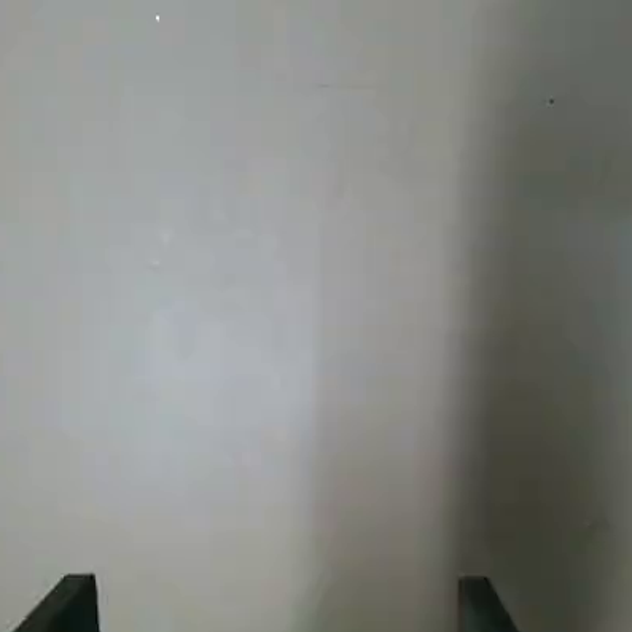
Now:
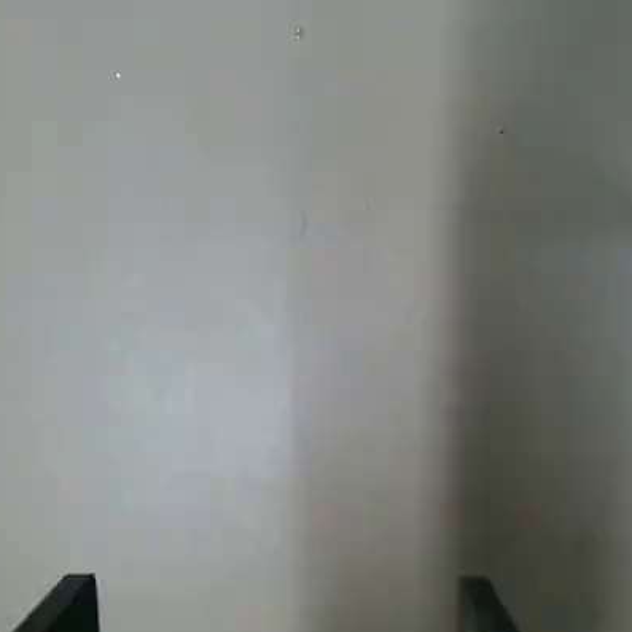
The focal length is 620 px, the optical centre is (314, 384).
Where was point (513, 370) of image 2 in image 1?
[541, 349]
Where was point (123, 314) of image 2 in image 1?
[147, 269]
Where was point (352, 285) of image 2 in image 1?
[383, 253]
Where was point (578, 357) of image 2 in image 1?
[608, 340]
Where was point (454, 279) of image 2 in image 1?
[488, 252]
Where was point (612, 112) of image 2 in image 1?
out of view
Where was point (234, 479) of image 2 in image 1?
[250, 444]
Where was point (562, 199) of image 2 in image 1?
[607, 176]
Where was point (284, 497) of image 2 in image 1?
[299, 464]
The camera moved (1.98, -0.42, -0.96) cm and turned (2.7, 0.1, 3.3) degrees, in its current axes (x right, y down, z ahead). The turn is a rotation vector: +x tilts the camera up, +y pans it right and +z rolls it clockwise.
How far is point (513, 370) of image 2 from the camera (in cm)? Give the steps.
Match in image 1: (541, 349)
Lens distortion: small
Corrected for the turn = (541, 349) rotated by (-2.7, -0.1, -3.3) degrees = (538, 365)
Parallax in x = 538 - 513 = 25 px
Pixels from centre = 538 - 314 = 224 px
Depth = (focal length * move right - pixels from centre * move ahead) / parallax = (620 * 1.98 - 224 * (-0.96)) / 25 = (1227.6 - (-215.04)) / 25 = 1442.64 / 25 = 57.7 cm
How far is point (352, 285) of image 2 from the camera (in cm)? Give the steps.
Match in image 1: (383, 253)
Lens distortion: small
Corrected for the turn = (383, 253) rotated by (-2.7, -0.1, -3.3) degrees = (375, 280)
Parallax in x = 375 - 352 = 23 px
Pixels from centre = 375 - 314 = 61 px
Depth = (focal length * move right - pixels from centre * move ahead) / parallax = (620 * 1.98 - 61 * (-0.96)) / 23 = (1227.6 - (-58.56)) / 23 = 1286.16 / 23 = 55.9 cm
